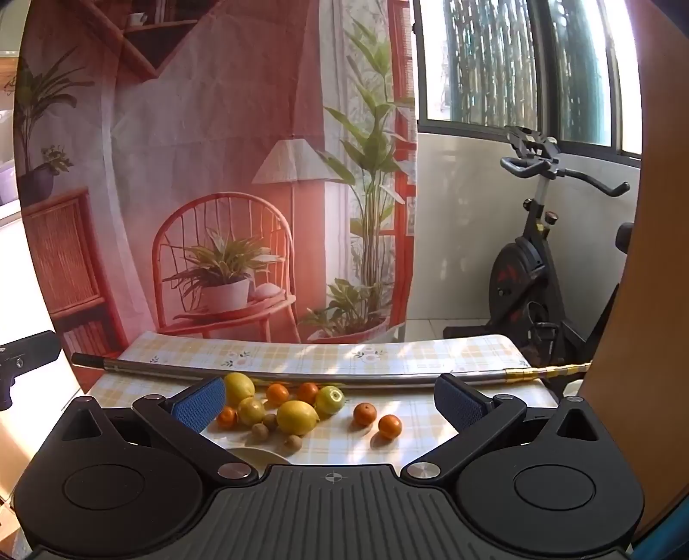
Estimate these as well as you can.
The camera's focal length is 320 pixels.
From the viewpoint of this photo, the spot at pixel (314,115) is 796 mm away.
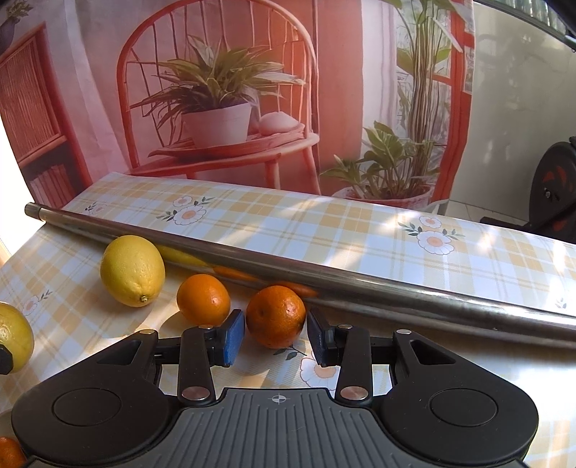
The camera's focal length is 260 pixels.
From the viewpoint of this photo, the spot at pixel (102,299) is 213 mm away.
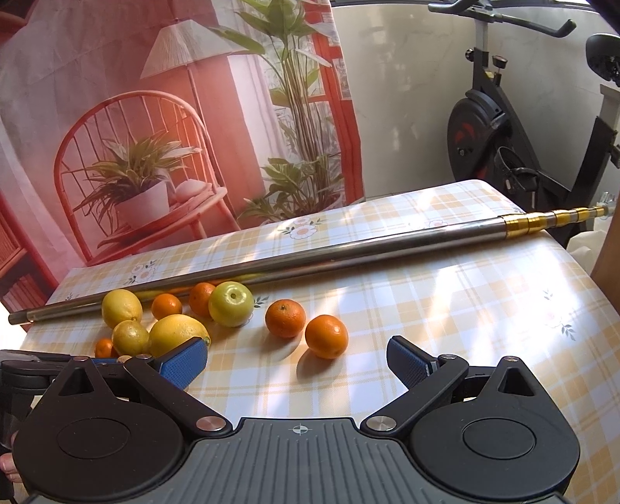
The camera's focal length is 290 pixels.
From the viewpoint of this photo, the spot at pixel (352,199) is 1017 mm away.
